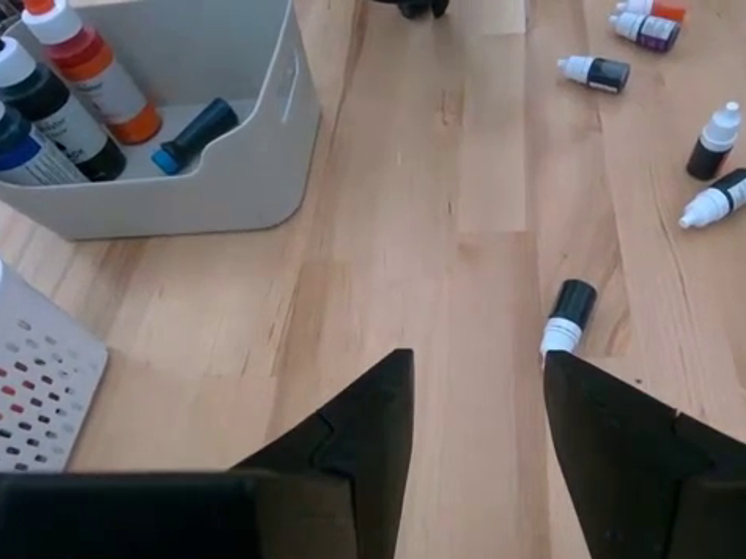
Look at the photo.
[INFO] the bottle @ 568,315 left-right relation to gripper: right
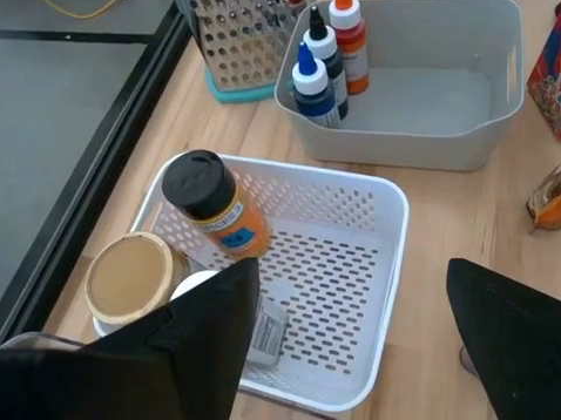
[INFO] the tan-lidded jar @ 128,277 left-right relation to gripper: left
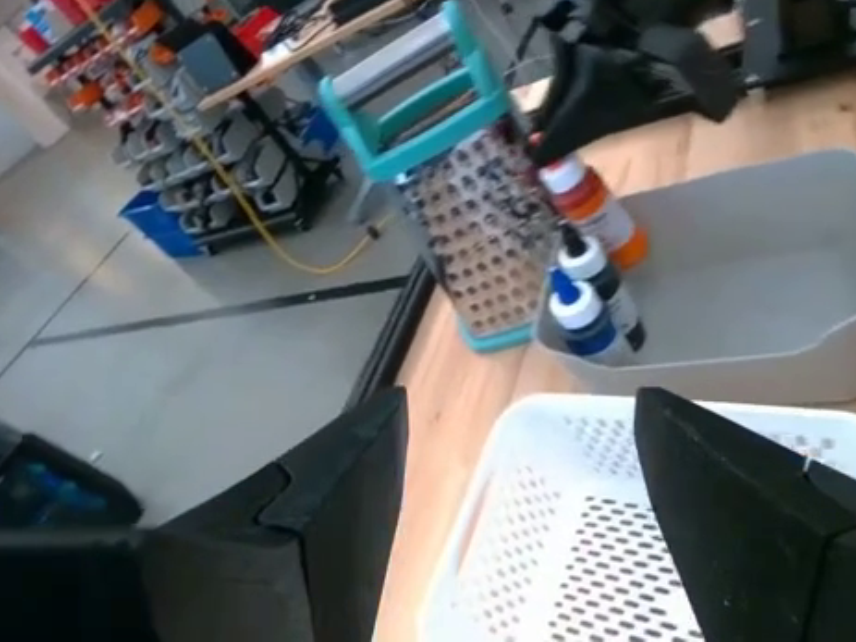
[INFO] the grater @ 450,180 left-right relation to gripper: left
